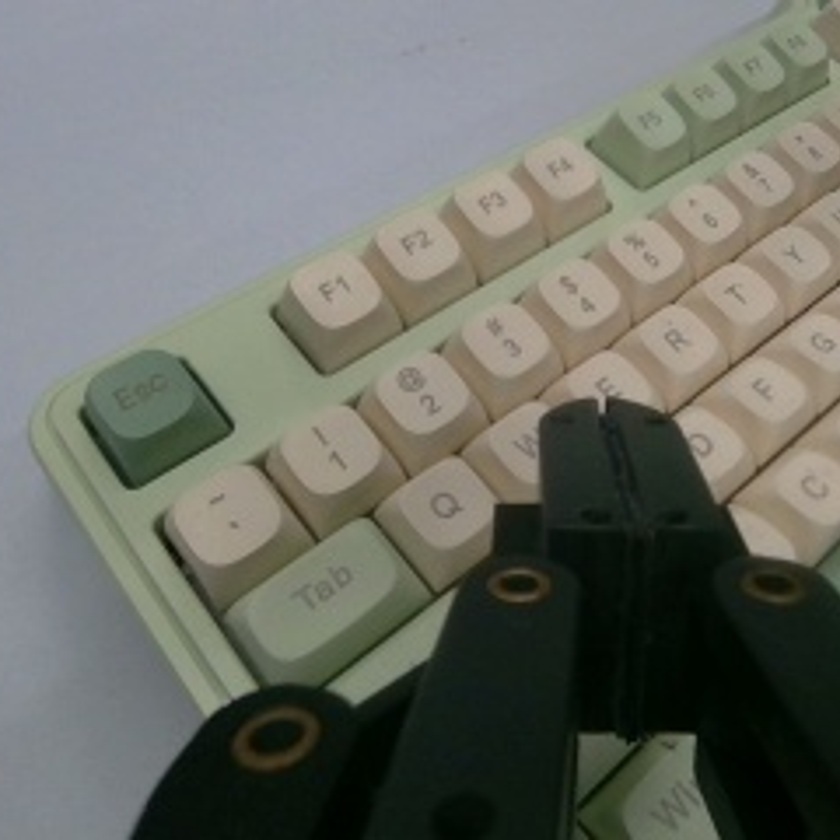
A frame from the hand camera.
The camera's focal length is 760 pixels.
Q: Is the green Esc key less wide than 30 mm?
A: yes
Q: Image-space vertical direction needed to move the keyboard at (719, 260) onto the green Esc key: up or down?
A: down
Q: Must the keyboard at (719, 260) go left or right to be in the horizontal centre of the picture?
A: left
Q: Given the green Esc key, is the keyboard at (719, 260) left or right of it in the image?
A: right
